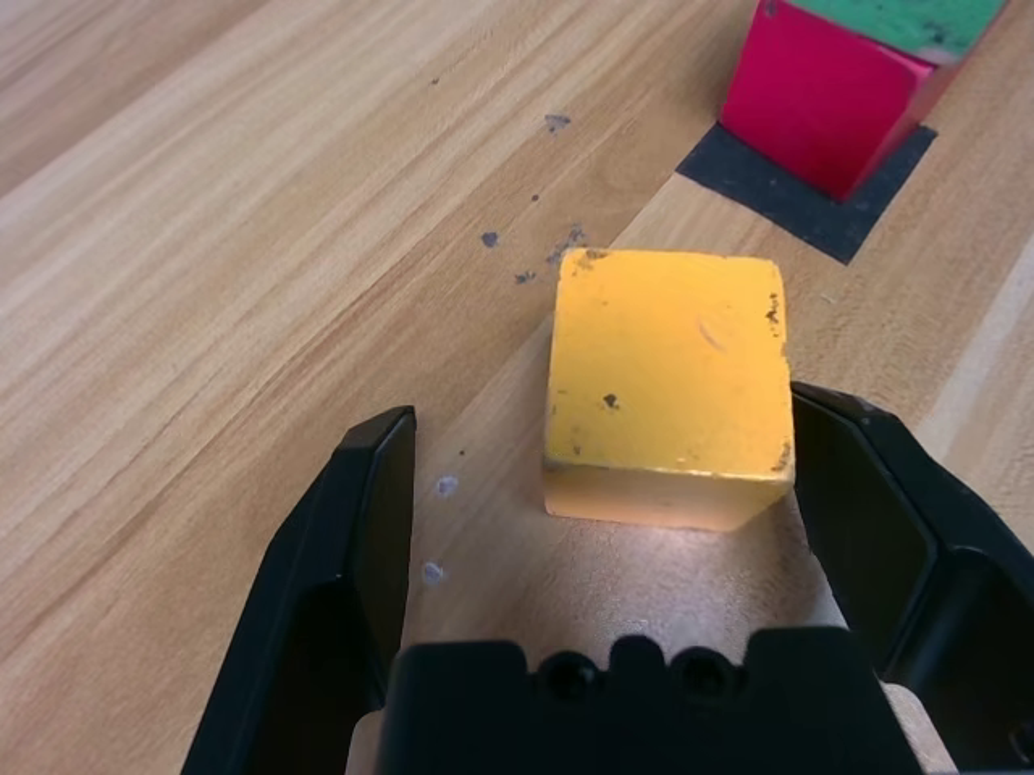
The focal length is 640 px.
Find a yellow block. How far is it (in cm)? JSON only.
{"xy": [668, 385], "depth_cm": 9.9}
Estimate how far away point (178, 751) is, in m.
0.114
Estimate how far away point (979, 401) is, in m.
0.137
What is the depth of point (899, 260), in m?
0.152
